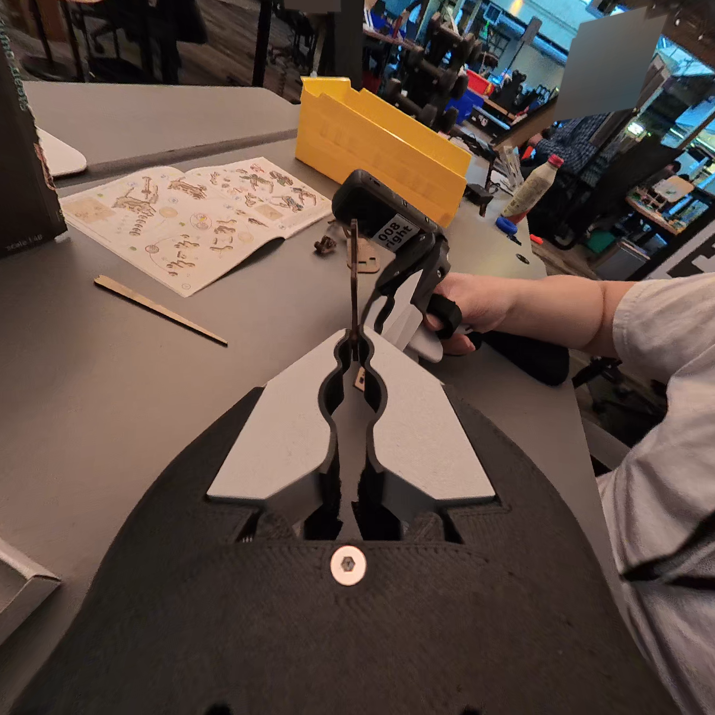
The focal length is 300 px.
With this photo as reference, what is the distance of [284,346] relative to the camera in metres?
0.256

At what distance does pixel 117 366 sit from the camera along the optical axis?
0.634 feet

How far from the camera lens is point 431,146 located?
0.598 metres

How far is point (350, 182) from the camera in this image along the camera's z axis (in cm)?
24.6

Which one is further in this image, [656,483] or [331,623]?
[656,483]

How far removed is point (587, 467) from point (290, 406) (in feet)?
1.184

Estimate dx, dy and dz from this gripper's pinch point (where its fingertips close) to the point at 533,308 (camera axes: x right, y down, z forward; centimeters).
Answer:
(20.9, -4.3, 20.1)

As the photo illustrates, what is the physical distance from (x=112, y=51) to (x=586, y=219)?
3409mm

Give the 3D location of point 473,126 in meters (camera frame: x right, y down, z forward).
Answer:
(0.708, -1.406, 1.825)

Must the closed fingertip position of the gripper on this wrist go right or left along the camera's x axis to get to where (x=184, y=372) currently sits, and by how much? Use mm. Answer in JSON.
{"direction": "left", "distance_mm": 119}

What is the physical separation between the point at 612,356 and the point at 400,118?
21.97 inches

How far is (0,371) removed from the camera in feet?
0.548

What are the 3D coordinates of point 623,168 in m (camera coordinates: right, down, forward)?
(1.525, -1.082, 1.722)

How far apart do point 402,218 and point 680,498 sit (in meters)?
0.348

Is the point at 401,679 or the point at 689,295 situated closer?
the point at 401,679

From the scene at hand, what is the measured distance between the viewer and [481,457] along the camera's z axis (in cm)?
7.3

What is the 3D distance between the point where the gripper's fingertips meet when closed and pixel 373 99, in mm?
642

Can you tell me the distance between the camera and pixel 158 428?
181 mm

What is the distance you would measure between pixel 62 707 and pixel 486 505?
0.070 meters

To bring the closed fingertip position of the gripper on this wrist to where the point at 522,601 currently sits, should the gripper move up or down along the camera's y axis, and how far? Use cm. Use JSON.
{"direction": "down", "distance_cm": 5.2}

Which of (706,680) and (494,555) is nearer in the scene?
(494,555)

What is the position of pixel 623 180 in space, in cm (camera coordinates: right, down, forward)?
(150.4, -100.3, 169.5)

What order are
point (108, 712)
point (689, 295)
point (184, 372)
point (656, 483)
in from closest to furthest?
point (108, 712) < point (184, 372) < point (656, 483) < point (689, 295)

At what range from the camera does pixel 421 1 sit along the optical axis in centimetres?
426.7

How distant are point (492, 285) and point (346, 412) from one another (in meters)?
0.208

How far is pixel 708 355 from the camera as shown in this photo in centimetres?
29.3

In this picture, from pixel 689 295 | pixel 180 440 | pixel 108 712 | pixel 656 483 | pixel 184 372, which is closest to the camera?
pixel 108 712
